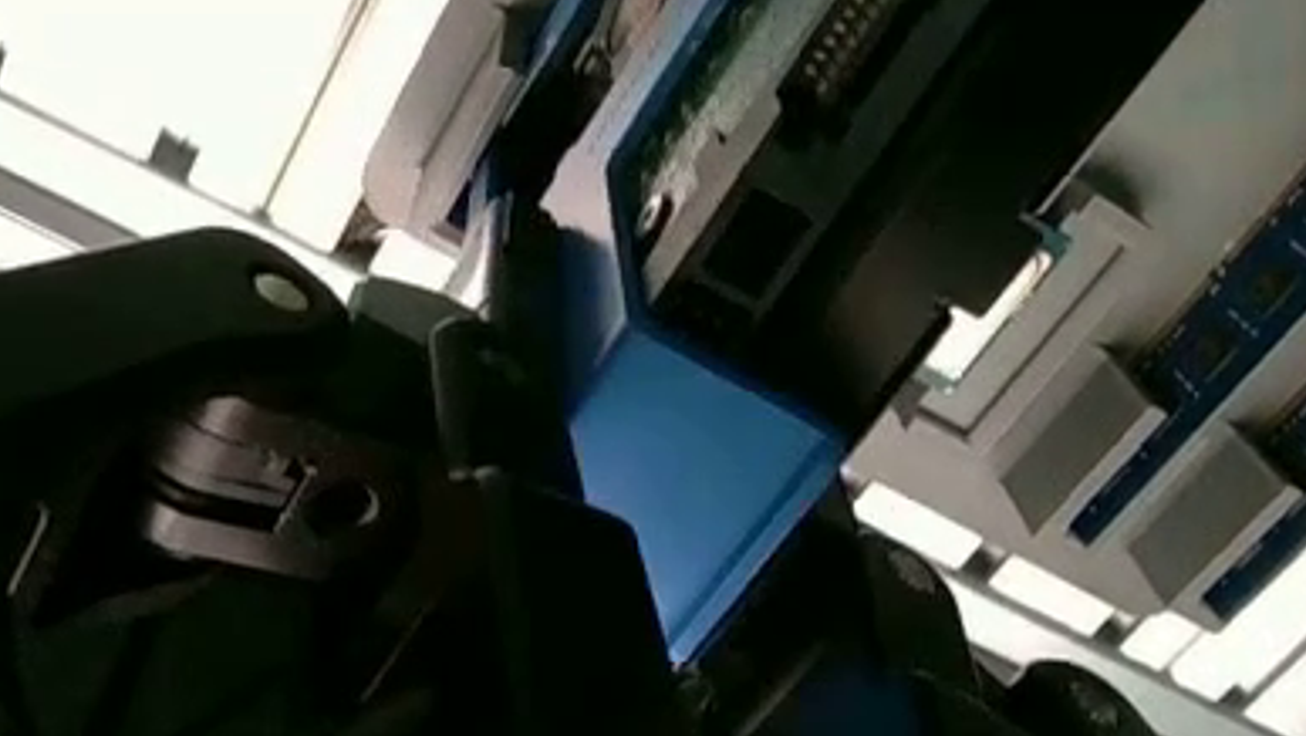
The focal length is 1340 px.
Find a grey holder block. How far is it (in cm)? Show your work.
Pixel: (1230, 494)
Edges: (1152, 587), (1261, 458)
Size in pixels = sqrt((1261 - 1152)^2 + (587 - 458)^2) = 169 px
Actual size ≈ 3.4 cm
Distance from the camera = focal length * actual size / size in pixels = 1340 * 3.4 / 169 = 27.0 cm
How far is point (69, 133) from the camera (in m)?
0.260
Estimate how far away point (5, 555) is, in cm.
7.6
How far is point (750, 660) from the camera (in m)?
0.131
